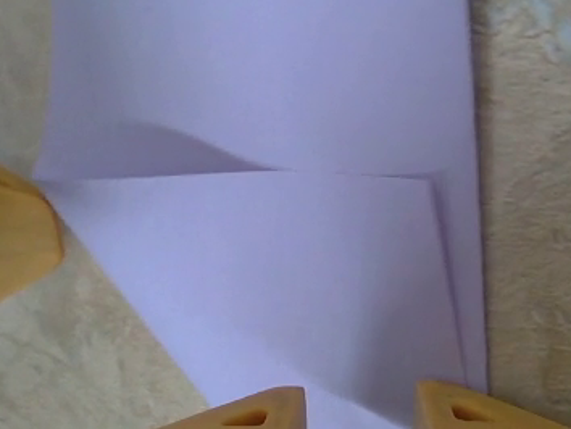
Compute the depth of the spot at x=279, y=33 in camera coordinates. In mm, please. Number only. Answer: 97
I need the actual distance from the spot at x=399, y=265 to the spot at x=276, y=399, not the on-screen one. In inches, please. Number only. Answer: 1.0
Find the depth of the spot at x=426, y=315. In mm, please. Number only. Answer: 89
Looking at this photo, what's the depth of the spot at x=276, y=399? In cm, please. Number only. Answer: 8.7
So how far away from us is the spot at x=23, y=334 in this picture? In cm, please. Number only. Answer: 20.6
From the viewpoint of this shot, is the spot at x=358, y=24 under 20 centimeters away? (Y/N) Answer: Y
